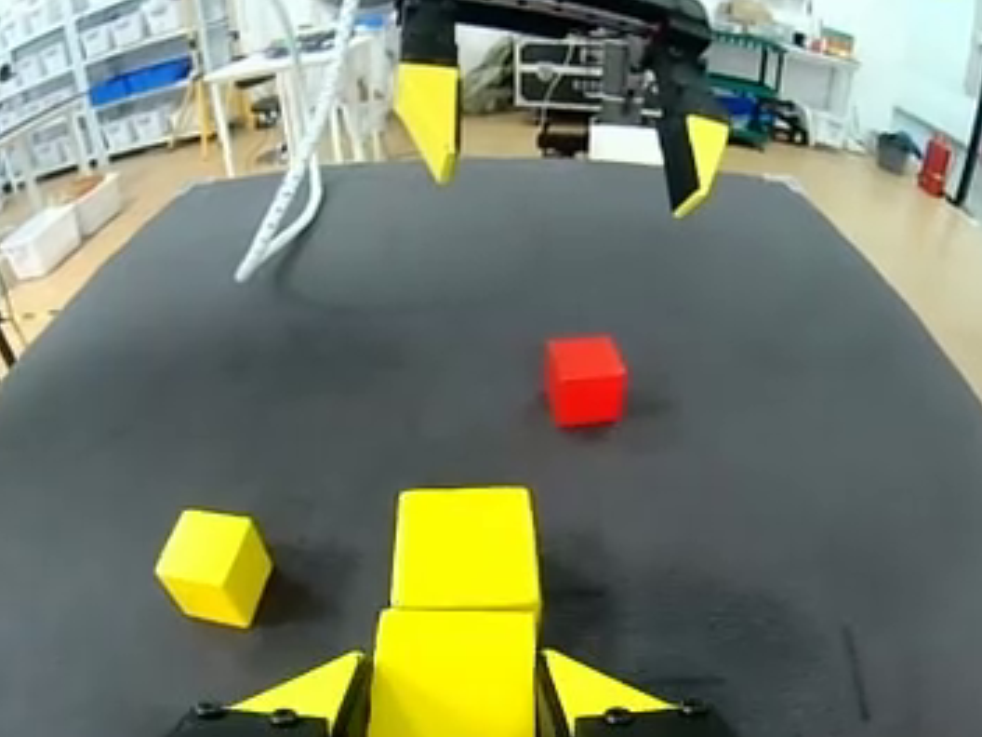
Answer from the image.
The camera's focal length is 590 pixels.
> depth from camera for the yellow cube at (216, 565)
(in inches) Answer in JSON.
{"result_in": 7.4}
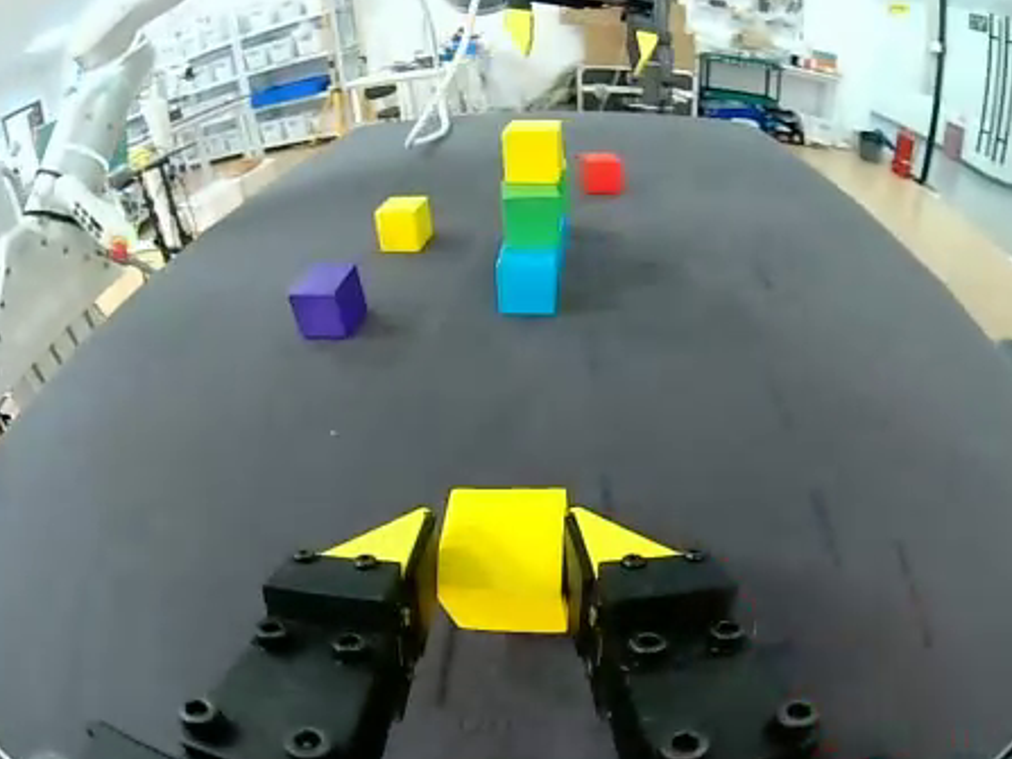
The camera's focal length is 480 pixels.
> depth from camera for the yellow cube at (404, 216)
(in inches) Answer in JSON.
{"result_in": 12.2}
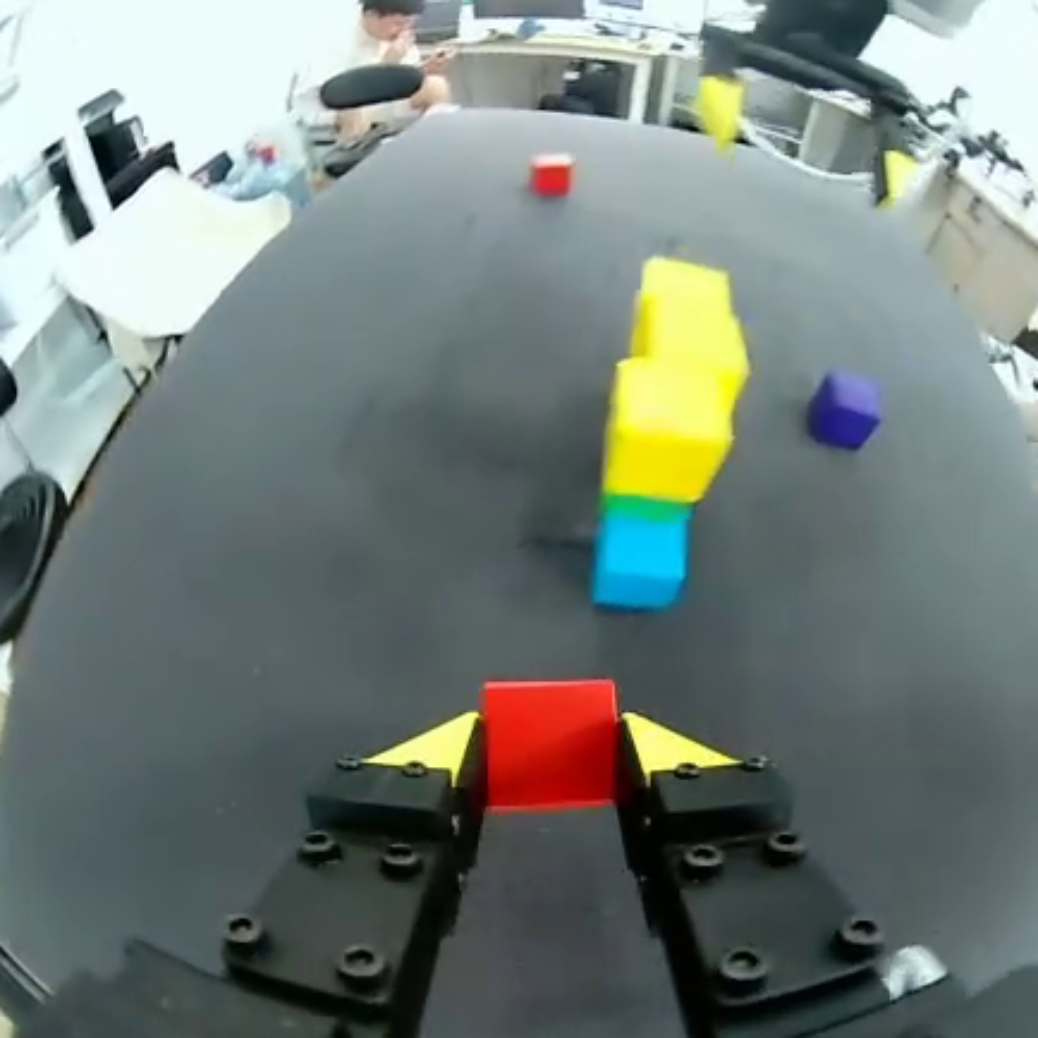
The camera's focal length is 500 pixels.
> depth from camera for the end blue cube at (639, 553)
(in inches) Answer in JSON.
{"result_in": 7.2}
